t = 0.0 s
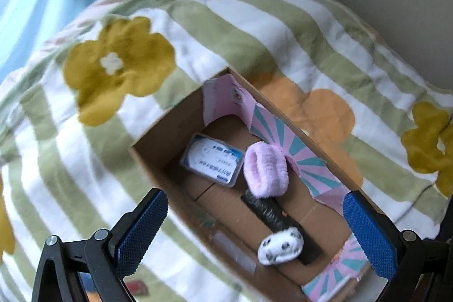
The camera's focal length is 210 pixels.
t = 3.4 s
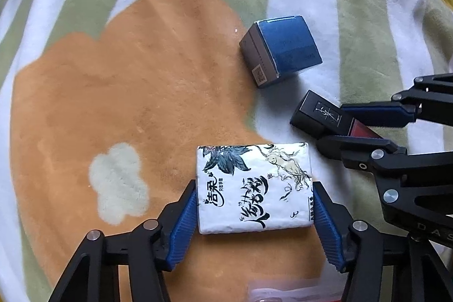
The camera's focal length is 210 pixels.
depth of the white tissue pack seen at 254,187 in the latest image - 104 mm.
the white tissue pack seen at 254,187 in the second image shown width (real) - 60 mm.
